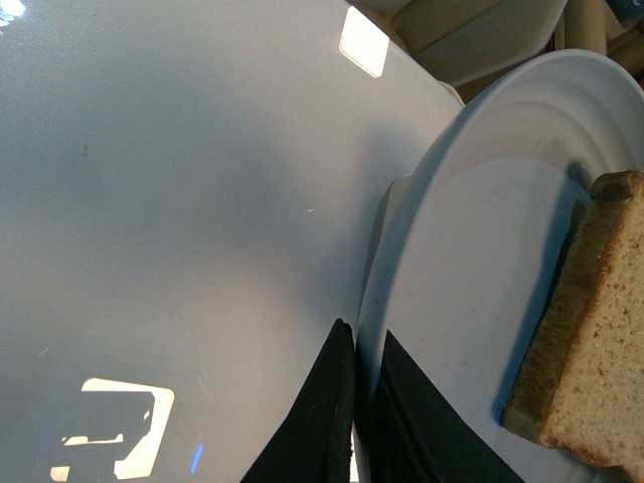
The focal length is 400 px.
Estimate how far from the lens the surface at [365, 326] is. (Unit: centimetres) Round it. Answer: 9 centimetres.
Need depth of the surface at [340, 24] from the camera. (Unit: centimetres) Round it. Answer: 55 centimetres.
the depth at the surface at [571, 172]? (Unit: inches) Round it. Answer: 6 inches.
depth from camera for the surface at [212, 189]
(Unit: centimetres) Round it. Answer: 41 centimetres.
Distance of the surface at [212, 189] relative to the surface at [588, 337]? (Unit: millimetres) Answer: 353 millimetres.
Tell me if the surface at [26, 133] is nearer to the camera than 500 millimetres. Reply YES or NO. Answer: YES.
